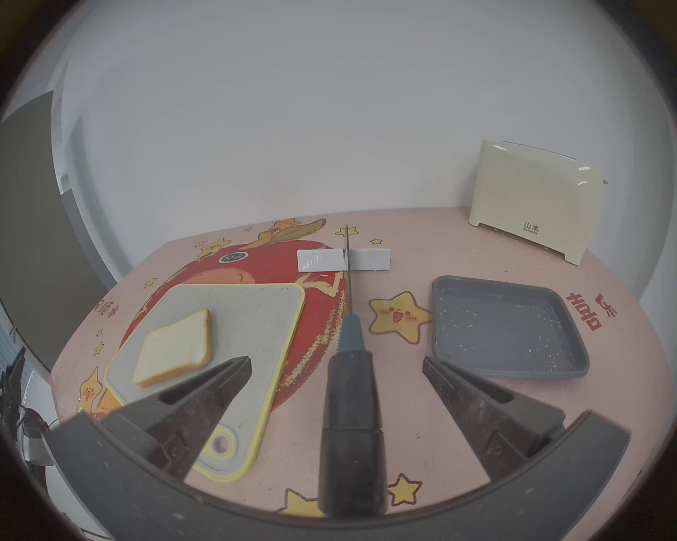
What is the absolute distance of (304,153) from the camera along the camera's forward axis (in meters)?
0.33

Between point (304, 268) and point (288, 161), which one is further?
point (288, 161)

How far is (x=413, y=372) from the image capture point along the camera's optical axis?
0.12 metres

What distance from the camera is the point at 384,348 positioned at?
14.4 cm

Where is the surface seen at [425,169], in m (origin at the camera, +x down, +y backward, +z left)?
(-0.205, -0.320, -0.178)

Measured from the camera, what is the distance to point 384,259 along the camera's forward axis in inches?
8.61

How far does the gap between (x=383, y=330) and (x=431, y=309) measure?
0.06 m

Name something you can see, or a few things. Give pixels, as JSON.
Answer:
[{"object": "knife", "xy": [351, 416]}]

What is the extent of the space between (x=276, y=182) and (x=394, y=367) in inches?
15.68

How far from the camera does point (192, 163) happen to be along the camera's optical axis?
0.34 metres

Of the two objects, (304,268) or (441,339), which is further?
(304,268)

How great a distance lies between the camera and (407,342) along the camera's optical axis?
14.5cm

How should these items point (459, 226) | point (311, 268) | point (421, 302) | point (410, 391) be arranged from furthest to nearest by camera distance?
1. point (459, 226)
2. point (311, 268)
3. point (421, 302)
4. point (410, 391)

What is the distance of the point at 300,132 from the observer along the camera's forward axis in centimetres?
30.2

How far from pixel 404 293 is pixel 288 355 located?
133 mm

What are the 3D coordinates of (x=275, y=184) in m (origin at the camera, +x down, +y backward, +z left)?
(-0.189, -0.367, 0.137)

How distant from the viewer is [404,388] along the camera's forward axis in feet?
0.37
